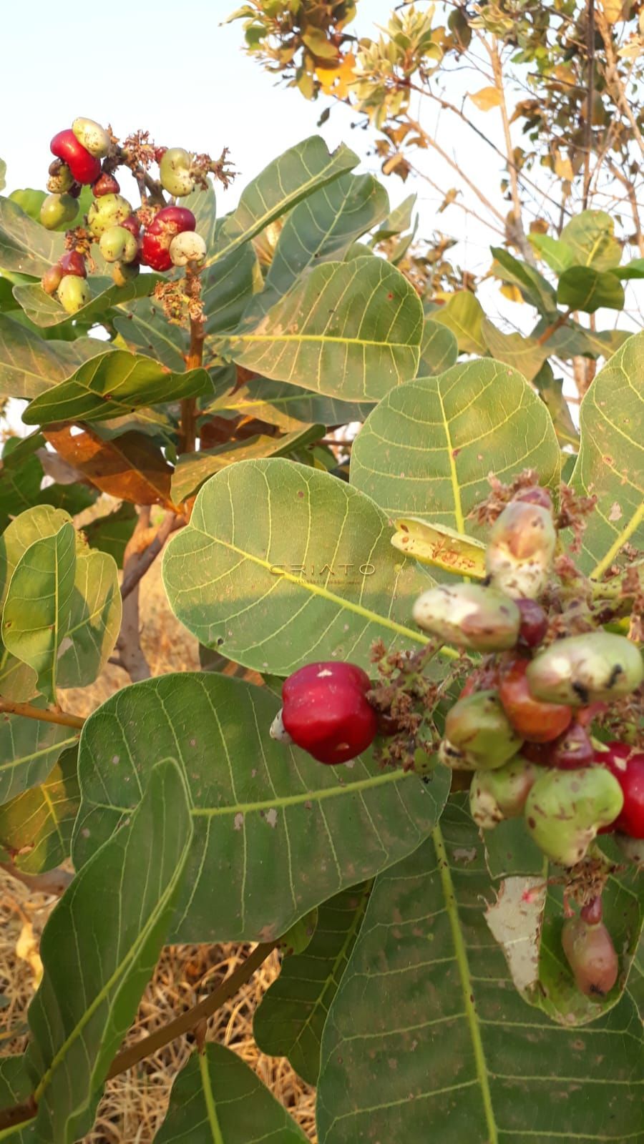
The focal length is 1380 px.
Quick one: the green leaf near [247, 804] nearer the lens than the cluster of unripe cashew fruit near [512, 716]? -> no
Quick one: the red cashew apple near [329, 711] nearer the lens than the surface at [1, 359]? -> yes
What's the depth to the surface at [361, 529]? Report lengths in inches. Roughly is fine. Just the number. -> 21
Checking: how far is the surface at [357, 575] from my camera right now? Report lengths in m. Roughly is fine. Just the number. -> 0.54
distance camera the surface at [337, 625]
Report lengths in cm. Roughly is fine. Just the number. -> 53
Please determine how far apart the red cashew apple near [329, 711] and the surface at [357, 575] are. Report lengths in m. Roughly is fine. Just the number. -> 0.11
